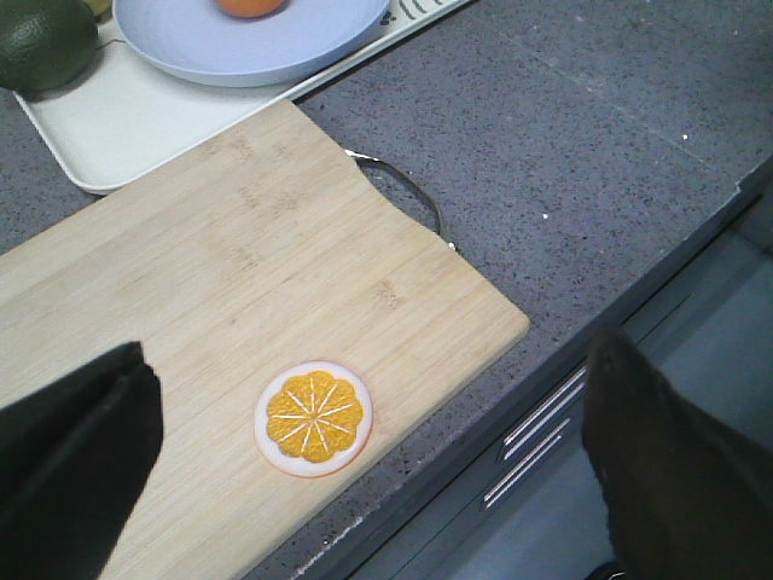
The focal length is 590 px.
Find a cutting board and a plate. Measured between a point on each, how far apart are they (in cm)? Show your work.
Cutting board: at (254, 259), depth ~ 34.9 cm
Plate: at (197, 42), depth ~ 48.5 cm
Gap in the image plane ~ 19.2 cm
Depth gap = 48.5 - 34.9 = 13.6 cm
Distance = sqrt(gap in the image plane**2 + depth gap**2) = sqrt(19.2**2 + 13.6**2) = 23.5 cm
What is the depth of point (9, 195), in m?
0.409
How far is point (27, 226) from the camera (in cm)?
39.3
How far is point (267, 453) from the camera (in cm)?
28.3
